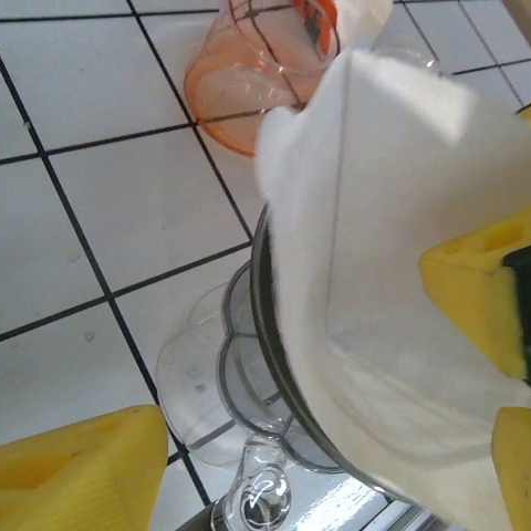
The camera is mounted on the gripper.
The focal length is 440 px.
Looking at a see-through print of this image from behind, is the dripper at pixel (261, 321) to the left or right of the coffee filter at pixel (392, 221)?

right

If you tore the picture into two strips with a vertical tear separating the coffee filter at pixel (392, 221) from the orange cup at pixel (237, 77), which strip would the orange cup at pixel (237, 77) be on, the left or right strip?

left

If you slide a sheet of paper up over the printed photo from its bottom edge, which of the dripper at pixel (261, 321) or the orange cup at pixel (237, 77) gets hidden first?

the dripper

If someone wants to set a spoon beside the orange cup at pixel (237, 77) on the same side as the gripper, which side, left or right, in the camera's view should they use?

right

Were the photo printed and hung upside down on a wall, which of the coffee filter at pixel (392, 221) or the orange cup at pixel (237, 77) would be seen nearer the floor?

the orange cup

